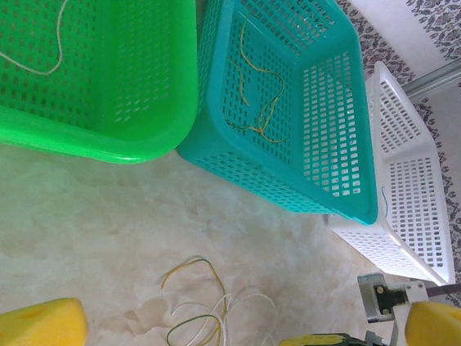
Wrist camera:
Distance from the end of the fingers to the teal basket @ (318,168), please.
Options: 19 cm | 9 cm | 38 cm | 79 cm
38 cm
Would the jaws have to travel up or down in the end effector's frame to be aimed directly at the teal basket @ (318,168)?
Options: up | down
down
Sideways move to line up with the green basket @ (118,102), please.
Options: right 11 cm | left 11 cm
left 11 cm
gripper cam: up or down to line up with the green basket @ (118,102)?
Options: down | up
up
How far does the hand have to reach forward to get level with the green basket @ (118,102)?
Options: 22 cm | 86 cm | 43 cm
22 cm
